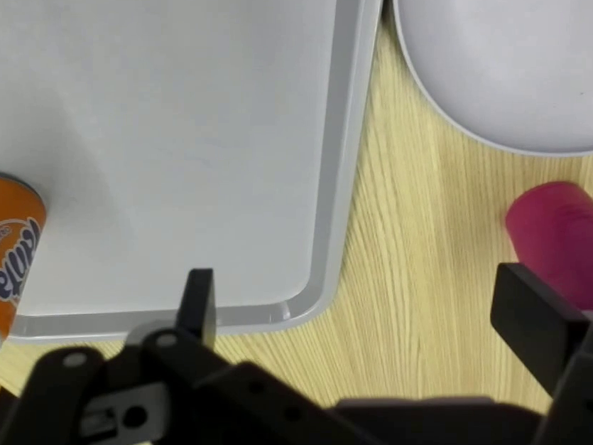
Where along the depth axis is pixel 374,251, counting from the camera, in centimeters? 41.2 cm
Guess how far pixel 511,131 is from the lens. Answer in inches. 13.0 in
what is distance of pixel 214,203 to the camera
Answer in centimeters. 35.5 cm
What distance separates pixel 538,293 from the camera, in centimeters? 13.9 cm
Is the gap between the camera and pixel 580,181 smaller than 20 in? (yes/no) Yes
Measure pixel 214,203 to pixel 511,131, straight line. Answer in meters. 0.194 m
